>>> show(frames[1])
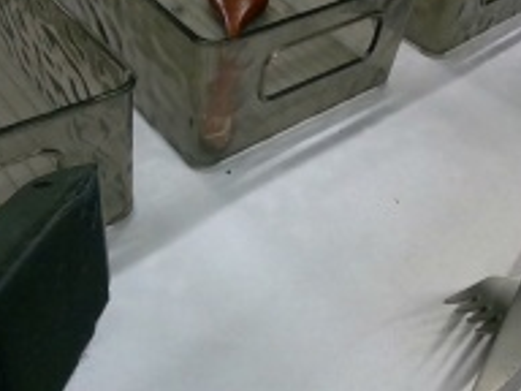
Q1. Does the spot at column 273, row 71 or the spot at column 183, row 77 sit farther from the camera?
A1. That would be the spot at column 273, row 71.

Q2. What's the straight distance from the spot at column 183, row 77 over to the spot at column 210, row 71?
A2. Straight line: 1.9 cm.

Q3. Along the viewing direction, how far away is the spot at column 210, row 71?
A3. Maybe 25.1 cm.

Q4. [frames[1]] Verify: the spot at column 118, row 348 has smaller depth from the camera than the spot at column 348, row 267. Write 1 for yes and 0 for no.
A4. 1

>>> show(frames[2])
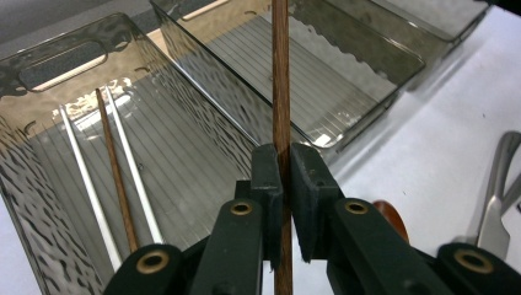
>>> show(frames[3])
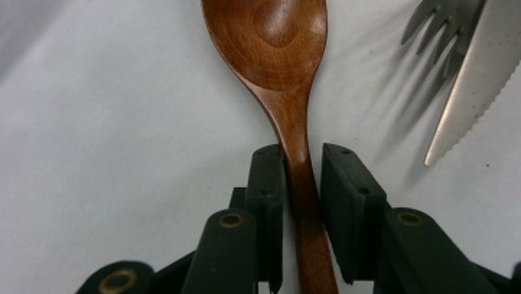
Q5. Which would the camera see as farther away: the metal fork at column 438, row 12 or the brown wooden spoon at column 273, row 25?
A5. The metal fork is further.

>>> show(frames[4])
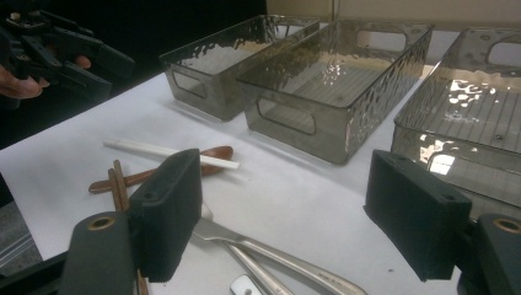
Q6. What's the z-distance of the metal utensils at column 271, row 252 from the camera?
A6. That's 22.3 cm.

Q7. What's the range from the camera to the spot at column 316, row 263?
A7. I'd estimate 21.9 cm.

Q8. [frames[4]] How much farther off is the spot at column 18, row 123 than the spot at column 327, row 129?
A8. Around 30.3 cm, I think.

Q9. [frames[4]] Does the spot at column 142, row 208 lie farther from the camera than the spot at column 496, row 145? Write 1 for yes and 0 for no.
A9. 0

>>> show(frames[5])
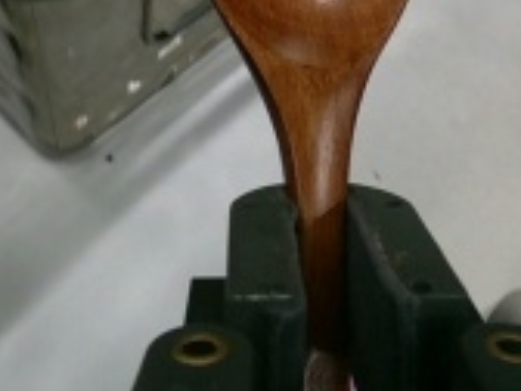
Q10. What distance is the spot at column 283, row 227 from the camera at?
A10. About 8.4 cm.

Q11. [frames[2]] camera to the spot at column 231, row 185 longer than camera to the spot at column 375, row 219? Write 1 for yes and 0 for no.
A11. 1

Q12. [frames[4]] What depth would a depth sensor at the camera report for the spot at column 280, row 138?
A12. It's about 34.0 cm away.

